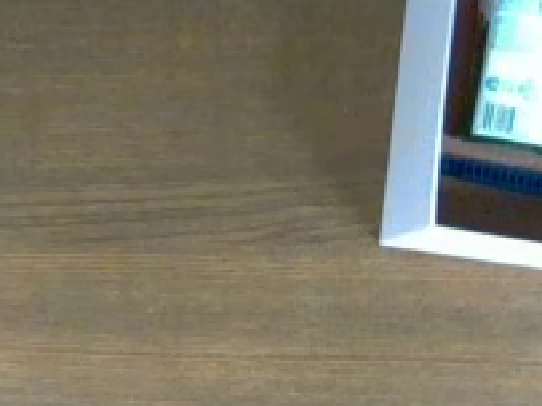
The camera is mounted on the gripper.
[INFO] camera-to-surface at (420, 340) distance: 0.492 meters
[INFO] distance from the surface at (473, 113) to the surface at (452, 279): 0.089 meters
[INFO] the surface at (452, 279) depth value: 0.498 meters
[INFO] the surface at (425, 118) camera distance: 0.436 meters
[INFO] measured distance the surface at (420, 340) to the surface at (148, 161): 0.176 meters
[INFO] the surface at (70, 375) camera range: 0.467 meters
[INFO] depth of the surface at (473, 113): 0.486 meters
